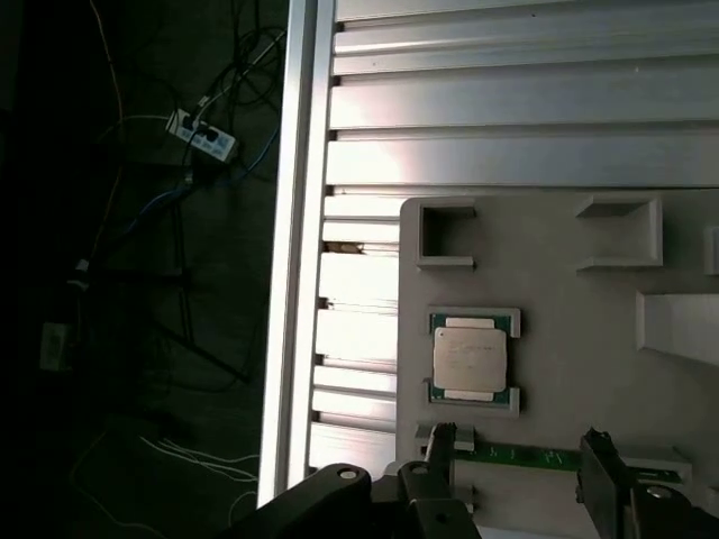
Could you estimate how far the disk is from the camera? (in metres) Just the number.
not in frame
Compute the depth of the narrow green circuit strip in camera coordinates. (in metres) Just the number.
0.250
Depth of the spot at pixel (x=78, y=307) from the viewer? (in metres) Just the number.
1.258
